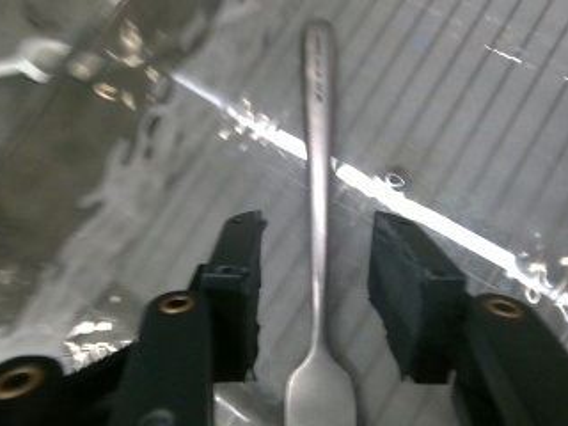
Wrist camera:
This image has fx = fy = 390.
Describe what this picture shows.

A silver metal utensil lies between two black gripper jaws on a wet-looking, ridged grey surface, with a blurry white object near the upper left edge.

depth from camera for point (529, 274)
Use m.

0.136

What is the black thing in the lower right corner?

It is one of the gripper's jaws.

Give me the direct distance from the point at pixel (320, 160) to point (322, 41). Use m.

0.052

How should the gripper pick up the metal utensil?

Close the jaws gently on both sides of its narrow handle and lift it straight up.

Check whether the distance from the camera to point (229, 126) exceeds 0.09 m.

yes

which is deeper point (322, 41) or point (538, 274)

point (322, 41)

